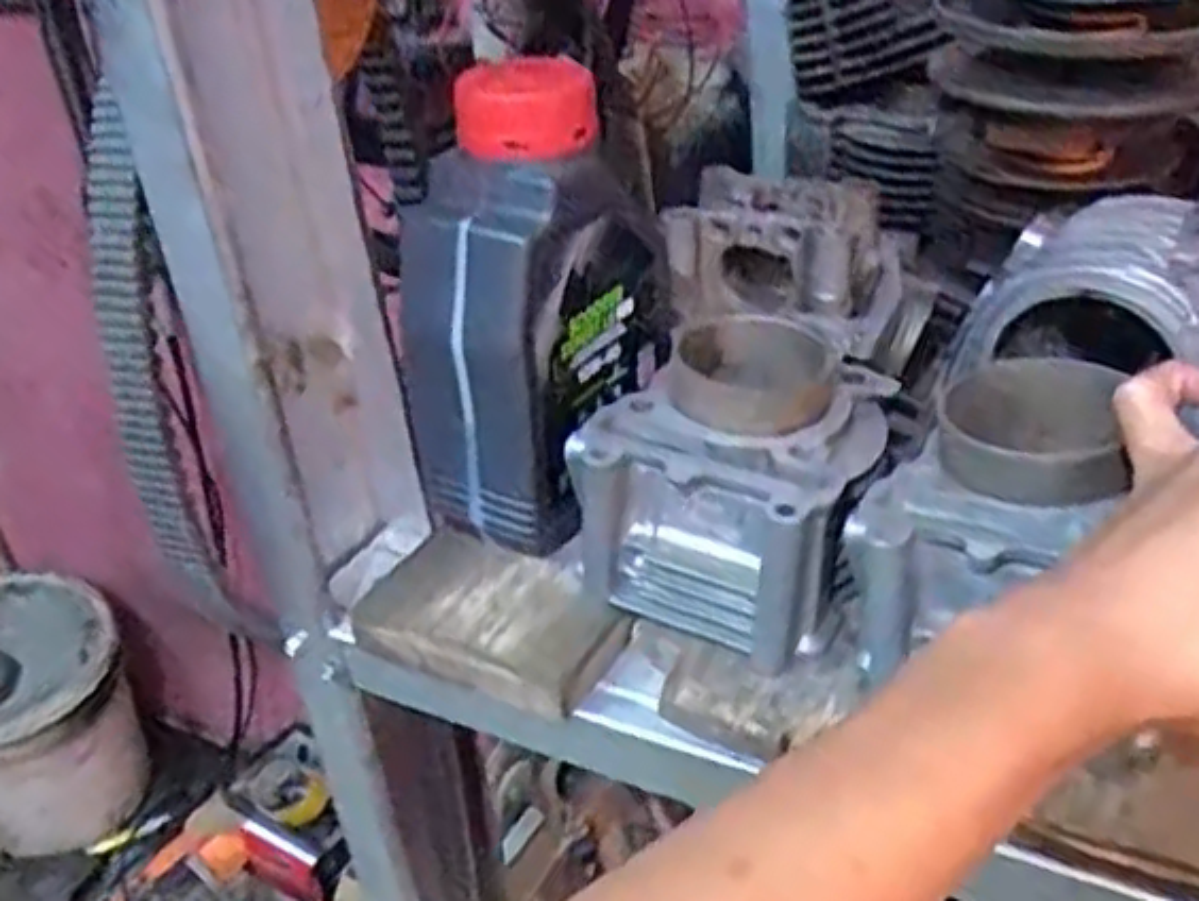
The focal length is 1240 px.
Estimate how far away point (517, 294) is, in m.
0.478
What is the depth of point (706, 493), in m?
0.455
